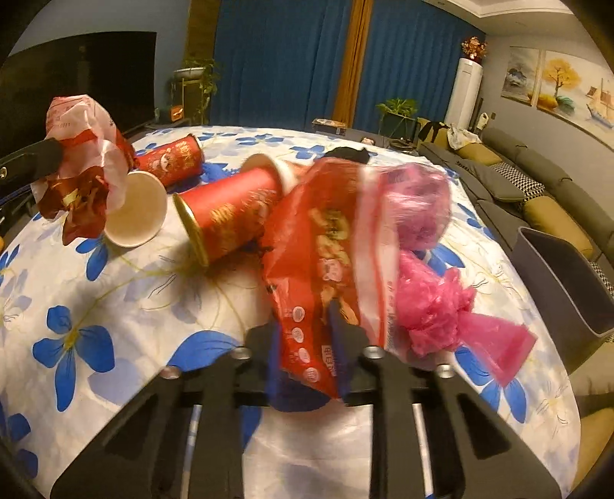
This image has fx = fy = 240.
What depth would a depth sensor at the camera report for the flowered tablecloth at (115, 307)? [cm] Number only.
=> 13.0
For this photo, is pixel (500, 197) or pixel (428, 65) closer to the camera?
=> pixel (500, 197)
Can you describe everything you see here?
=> A table with a blue-and-white floral cloth is scattered with crumpled packaging, red cans, paper cups and pink plastic, and my gripper is at a red packet in the middle. Another gripper at the left holds a crumpled red and white wrapper. Behind the table is a living room with blue curtains, a grey sofa, plants and pictures on the wall.
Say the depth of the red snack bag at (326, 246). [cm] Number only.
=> 12.9
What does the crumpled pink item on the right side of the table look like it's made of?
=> It looks like thin plastic film.
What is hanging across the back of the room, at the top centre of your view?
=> Those are blue curtains.
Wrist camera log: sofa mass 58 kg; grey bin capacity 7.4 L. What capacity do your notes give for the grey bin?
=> 7.4 L
